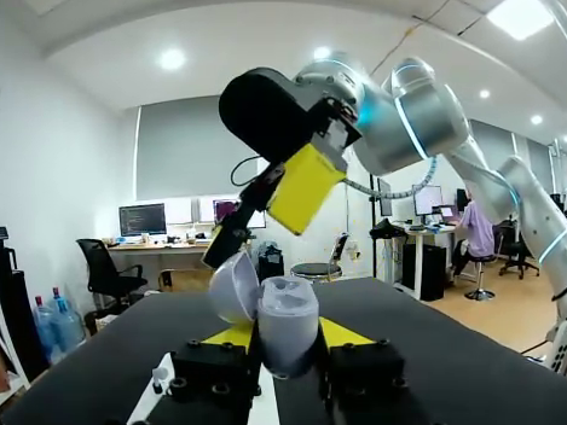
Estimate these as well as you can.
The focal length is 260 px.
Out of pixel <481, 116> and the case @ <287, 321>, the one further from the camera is pixel <481, 116>.
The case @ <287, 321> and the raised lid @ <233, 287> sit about 0.03 m from each other.
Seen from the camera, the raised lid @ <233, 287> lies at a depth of 0.11 m.
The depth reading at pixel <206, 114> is 2.92 m.
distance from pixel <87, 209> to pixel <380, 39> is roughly 3.33 m
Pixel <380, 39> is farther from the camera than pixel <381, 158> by 1.45 m.
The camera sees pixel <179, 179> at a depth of 2.89 m.
